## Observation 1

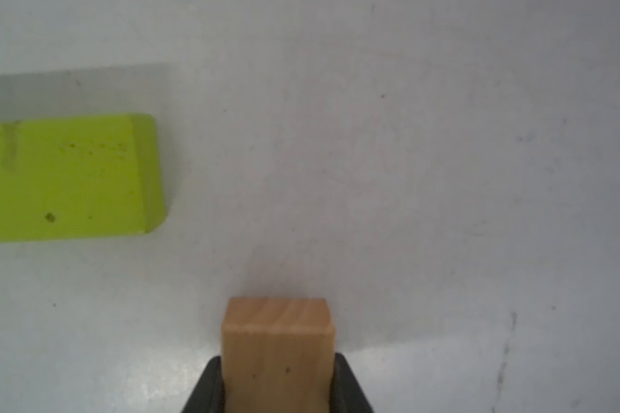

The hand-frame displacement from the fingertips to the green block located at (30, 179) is 63 mm to the left, 57 mm up and 8 mm forward.
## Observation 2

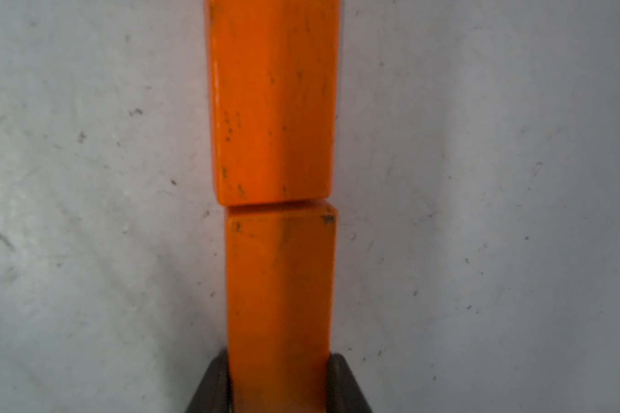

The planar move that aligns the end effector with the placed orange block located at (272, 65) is 2 mm to the left and 82 mm up.
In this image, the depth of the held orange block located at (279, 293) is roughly 79 mm.
